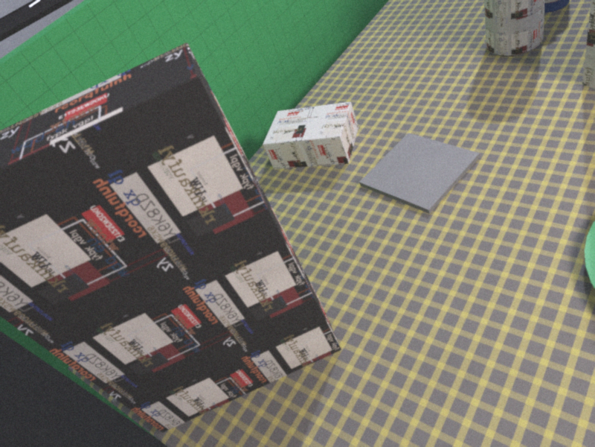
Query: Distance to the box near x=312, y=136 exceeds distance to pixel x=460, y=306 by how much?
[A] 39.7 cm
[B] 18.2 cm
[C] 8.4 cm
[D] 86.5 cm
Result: B
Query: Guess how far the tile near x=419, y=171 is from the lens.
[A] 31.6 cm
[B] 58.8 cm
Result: B
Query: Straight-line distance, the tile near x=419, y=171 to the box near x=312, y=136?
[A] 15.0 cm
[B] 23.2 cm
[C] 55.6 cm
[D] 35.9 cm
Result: A
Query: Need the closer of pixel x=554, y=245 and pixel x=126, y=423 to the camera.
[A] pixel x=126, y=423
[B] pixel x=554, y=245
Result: B
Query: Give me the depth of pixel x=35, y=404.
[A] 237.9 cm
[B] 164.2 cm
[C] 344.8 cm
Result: B
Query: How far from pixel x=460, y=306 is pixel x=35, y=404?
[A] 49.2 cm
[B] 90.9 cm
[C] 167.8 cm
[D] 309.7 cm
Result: C
